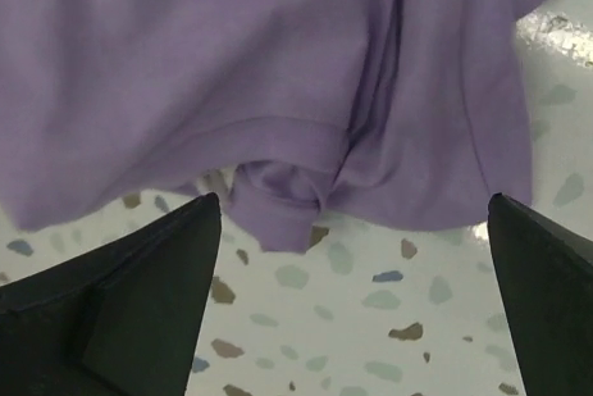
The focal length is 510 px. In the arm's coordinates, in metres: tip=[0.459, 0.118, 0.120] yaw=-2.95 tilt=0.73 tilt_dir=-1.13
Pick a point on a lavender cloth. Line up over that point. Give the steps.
Lavender cloth: at (172, 7)
Going straight down, the gripper lands at: (394, 152)
Offset right in the image ≈ -0.077 m
Offset up in the image ≈ 0.062 m
Image right, in the arm's axes = (cos(yaw), sin(yaw)) = (cos(-2.95), sin(-2.95)) = (-0.982, -0.190)
Image up, in the arm's axes = (-sin(yaw), cos(yaw)) = (0.190, -0.982)
Move = offset right × image right + offset up × image up = -0.077 × (-0.982, -0.190) + 0.062 × (0.190, -0.982) = (0.087, -0.046) m
New position = tip + move = (0.459, 0.118) + (0.087, -0.046) = (0.546, 0.072) m
Length of the move = √(0.087² + (-0.046)²) = 0.098 m
Lined up before the move (within 0.02 m)? 0.098 ≥ 0.02, so no
